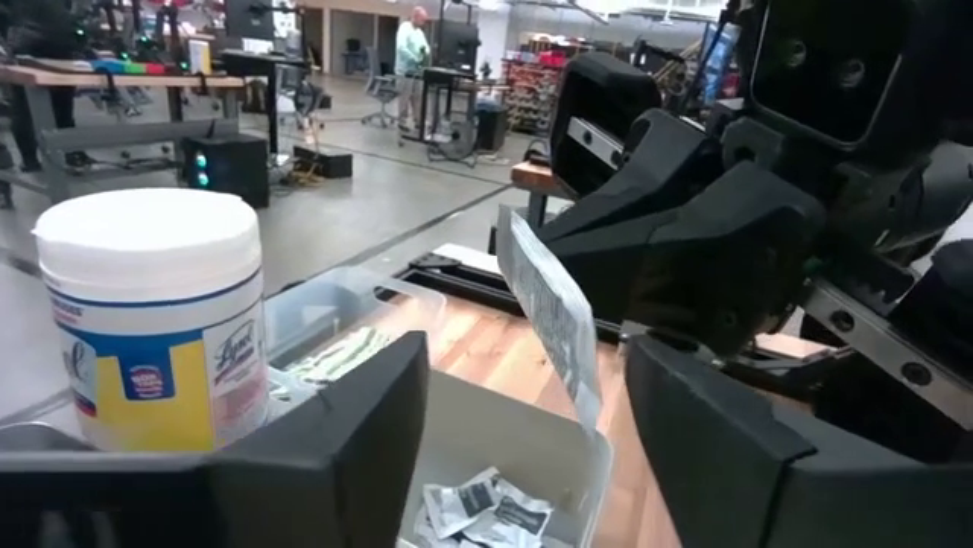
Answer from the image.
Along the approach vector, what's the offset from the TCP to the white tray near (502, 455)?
22 centimetres.

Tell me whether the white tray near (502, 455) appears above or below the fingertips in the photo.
Below.

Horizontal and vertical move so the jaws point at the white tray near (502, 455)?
Left: 0 centimetres, down: 21 centimetres.

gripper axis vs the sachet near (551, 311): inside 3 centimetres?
Yes.

